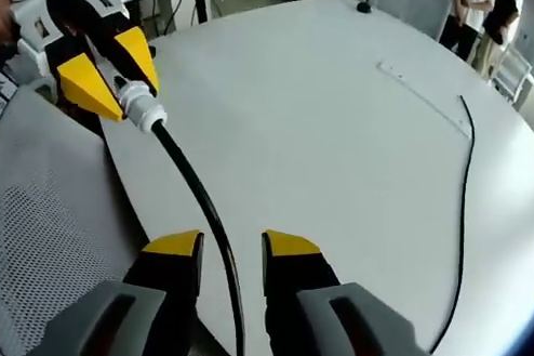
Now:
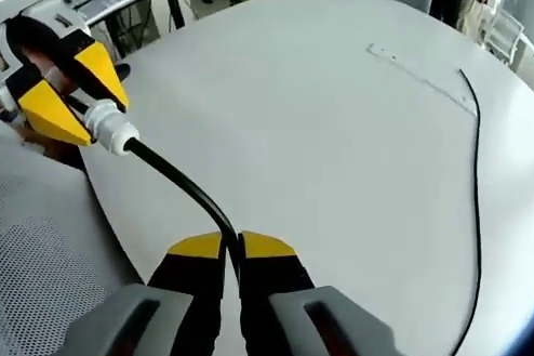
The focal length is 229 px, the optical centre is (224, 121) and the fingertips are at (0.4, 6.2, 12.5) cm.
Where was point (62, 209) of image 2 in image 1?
[78, 173]
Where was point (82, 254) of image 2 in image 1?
[95, 218]
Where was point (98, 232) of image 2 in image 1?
[112, 199]
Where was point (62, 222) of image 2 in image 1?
[76, 185]
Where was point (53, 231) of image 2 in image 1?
[66, 194]
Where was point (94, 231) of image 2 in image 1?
[108, 198]
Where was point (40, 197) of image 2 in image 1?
[57, 159]
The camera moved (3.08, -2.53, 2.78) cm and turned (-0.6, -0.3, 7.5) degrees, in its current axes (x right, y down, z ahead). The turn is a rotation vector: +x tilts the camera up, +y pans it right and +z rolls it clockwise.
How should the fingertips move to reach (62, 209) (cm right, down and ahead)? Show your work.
Same point in image 1: (78, 173)
Lens distortion: too large to triangulate
Estimated depth ~ 22.9 cm
Right of the camera ~ -21.4 cm
Down from the camera ~ 11.5 cm
Offset = (right, down, depth) - fingertips = (-21.4, 11.5, 22.9) - (0.4, 6.2, 12.5) = (-21.8, 5.3, 10.4) cm
Would closing now pinch that exact spot? no
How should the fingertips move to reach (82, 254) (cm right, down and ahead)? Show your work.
Same point in image 1: (95, 218)
Lens distortion: too large to triangulate
Estimated depth ~ 20.1 cm
Right of the camera ~ -17.1 cm
Down from the camera ~ 16.0 cm
Offset = (right, down, depth) - fingertips = (-17.1, 16.0, 20.1) - (0.4, 6.2, 12.5) = (-17.5, 9.8, 7.6) cm
Would closing now pinch that exact spot? no
